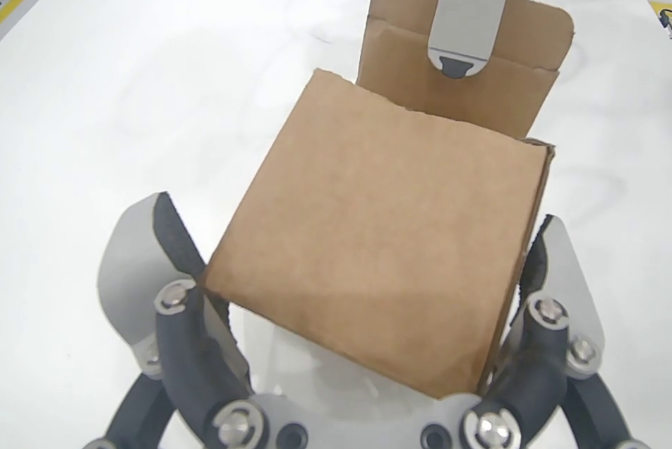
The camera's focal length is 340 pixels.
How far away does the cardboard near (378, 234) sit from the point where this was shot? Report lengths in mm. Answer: 97 mm
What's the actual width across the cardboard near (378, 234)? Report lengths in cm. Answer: 8.4 cm
